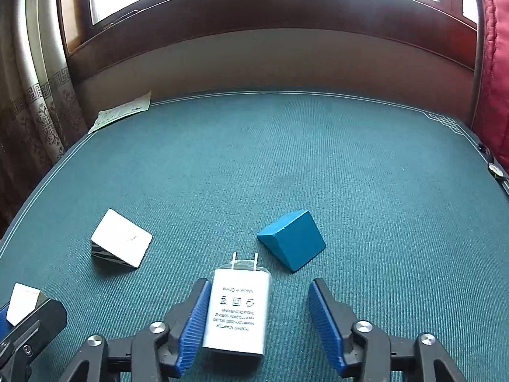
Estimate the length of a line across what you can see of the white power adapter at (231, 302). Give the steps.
True size ~ 2.9 cm
Endpoints: (209, 299), (268, 307)
Apparent size = sqrt((268 - 209)**2 + (307 - 299)**2) = 60 px
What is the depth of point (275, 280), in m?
0.133
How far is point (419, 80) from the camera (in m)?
0.309
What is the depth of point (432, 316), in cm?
10.4
